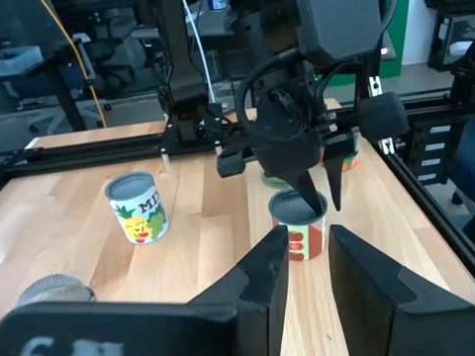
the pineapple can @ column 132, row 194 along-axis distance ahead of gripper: 29.5 cm.
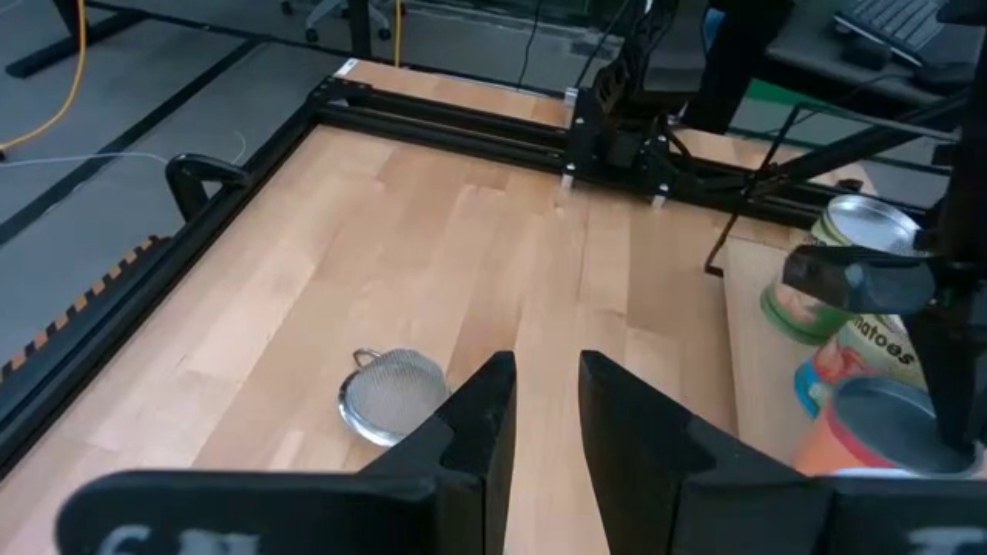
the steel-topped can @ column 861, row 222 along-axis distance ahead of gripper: 24.9 cm.
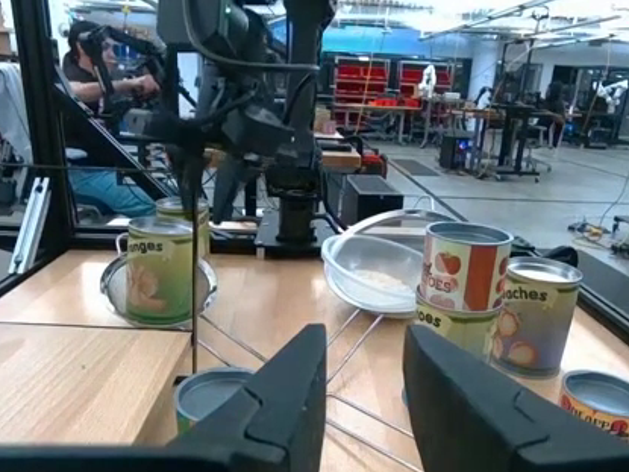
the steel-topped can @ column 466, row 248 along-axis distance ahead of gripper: 23.5 cm.
